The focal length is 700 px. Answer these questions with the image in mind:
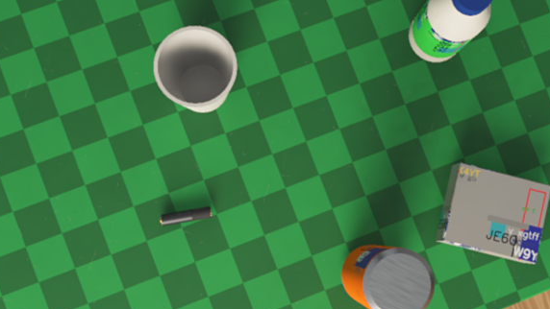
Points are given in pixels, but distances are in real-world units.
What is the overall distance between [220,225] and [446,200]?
207 mm

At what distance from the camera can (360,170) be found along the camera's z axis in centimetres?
63.9

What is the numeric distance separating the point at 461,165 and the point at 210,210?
227mm

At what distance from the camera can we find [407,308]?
0.49 meters

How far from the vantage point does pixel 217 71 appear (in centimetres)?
64.1

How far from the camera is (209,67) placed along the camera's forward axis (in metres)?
0.64

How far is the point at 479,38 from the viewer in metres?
0.66

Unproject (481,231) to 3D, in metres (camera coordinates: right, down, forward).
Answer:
(0.183, 0.069, 0.607)

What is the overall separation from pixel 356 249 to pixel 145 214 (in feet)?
0.63

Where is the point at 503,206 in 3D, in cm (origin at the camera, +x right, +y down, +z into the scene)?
(20.3, 4.7, 61.1)

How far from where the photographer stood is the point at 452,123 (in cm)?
64.7

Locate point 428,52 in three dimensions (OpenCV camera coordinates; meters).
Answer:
(0.139, -0.093, 0.631)

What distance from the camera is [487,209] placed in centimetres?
61.0

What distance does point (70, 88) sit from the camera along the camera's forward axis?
640mm

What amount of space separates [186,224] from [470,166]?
26.0 centimetres

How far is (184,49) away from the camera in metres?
0.60
